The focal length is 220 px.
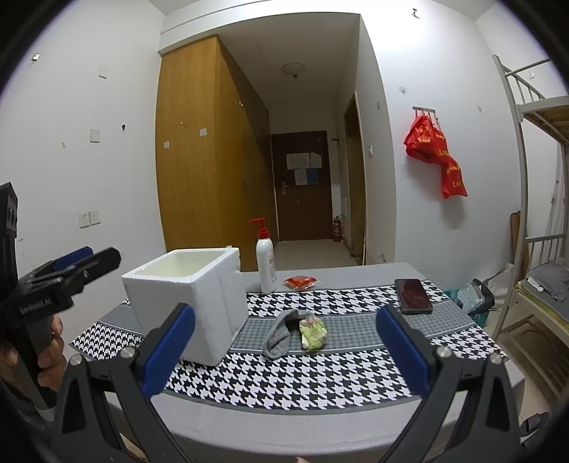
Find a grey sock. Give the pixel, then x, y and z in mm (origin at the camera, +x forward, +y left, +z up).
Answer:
(281, 333), at (363, 6, -161)

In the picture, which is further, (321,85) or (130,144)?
(321,85)

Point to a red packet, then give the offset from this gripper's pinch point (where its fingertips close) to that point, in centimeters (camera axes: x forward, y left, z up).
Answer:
(301,281), offset (45.4, -4.2, -7.0)

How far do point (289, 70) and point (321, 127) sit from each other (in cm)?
165.6

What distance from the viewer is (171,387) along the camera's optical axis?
25.7 cm

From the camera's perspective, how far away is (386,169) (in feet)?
4.768

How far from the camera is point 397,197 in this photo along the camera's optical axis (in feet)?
4.353

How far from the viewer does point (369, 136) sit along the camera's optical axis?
5.678ft

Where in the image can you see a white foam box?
(192, 296)

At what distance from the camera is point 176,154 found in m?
1.528

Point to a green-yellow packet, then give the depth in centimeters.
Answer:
[313,333], 35.4 centimeters

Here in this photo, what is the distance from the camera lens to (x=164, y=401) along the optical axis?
0.225 meters

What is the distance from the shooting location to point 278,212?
416.2cm

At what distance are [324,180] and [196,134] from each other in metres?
2.847

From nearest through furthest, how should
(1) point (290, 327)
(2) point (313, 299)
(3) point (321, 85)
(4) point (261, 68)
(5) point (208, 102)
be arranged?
(1) point (290, 327) < (2) point (313, 299) < (5) point (208, 102) < (4) point (261, 68) < (3) point (321, 85)

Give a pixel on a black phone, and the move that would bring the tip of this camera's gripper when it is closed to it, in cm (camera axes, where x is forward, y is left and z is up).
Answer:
(413, 290), offset (34.6, -32.3, -8.6)

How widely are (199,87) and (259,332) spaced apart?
1.862 metres

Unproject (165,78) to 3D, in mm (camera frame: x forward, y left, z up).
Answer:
(1351, 1101, 1507)

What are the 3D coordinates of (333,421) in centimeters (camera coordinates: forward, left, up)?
(20.1, -6.2, -22.6)

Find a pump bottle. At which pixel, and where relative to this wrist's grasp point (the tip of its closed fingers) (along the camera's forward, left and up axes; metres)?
[266,262], offset (0.431, 0.050, -0.015)

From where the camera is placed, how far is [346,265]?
2785 mm

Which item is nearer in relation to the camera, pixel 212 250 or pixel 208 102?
pixel 212 250

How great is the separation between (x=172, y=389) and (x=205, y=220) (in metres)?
1.516
